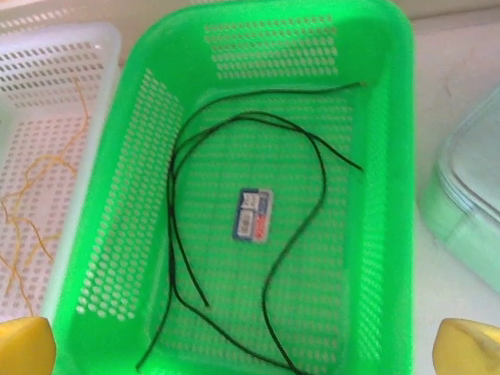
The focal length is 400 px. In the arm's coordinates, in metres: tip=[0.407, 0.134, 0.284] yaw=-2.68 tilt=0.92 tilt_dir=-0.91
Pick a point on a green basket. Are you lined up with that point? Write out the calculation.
Green basket: pixel (339, 302)
Going straight down, the gripper lands at: (322, 365)
Error right in the image ≈ 0.018 m
Error up in the image ≈ 0.050 m
Image right, in the arm's axes = (cos(yaw), sin(yaw)) = (cos(-2.68), sin(-2.68)) = (-0.895, -0.445)
Image up, in the arm's axes = (-sin(yaw), cos(yaw)) = (0.445, -0.895)
Move = error right * image right + error up * image up = 0.018 * (-0.895, -0.445) + 0.050 * (0.445, -0.895) = (0.006, -0.053) m
Target = tip + move = (0.407, 0.134) + (0.006, -0.053) = (0.413, 0.081) m
Length of the move = sqrt(0.006^2 + (-0.053)^2) = 0.053 m
Lined up (within 0.02 m)? 0.053 >= 0.02, so no
